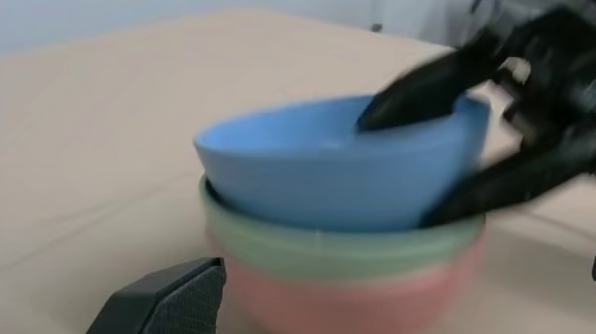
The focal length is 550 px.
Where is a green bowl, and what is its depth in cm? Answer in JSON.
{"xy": [281, 251], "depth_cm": 20.3}
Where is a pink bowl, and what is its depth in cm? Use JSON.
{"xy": [368, 315], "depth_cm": 21.2}
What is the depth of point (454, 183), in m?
0.208
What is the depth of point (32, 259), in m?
0.322
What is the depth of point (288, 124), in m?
0.279
